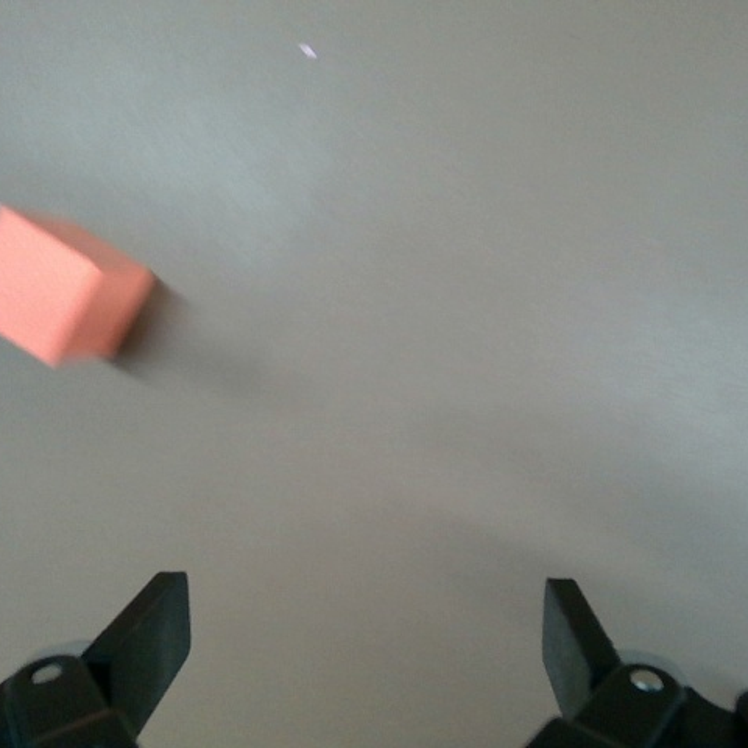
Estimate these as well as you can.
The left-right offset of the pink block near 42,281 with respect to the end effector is 7.1 in left.
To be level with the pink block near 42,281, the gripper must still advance 6.2 in.
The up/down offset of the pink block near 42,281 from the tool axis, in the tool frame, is 4.0 in up.
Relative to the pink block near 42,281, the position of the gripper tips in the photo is lower.
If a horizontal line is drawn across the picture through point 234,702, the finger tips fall above it.
